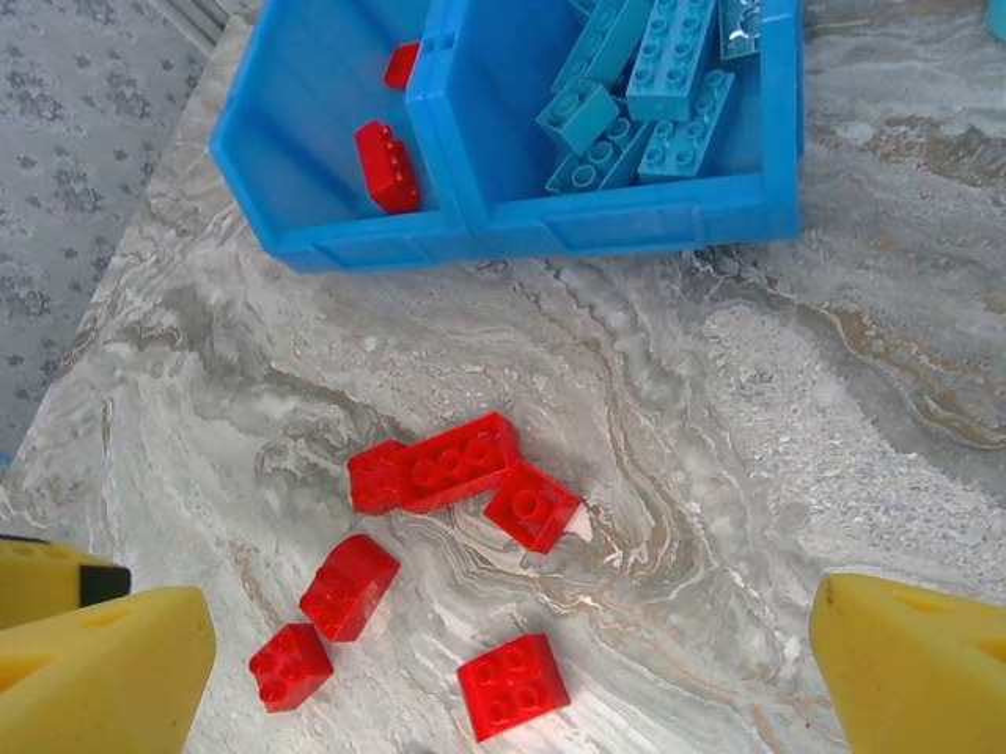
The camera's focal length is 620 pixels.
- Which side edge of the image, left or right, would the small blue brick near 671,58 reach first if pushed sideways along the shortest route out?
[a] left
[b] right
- b
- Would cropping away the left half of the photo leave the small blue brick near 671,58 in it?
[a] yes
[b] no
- a
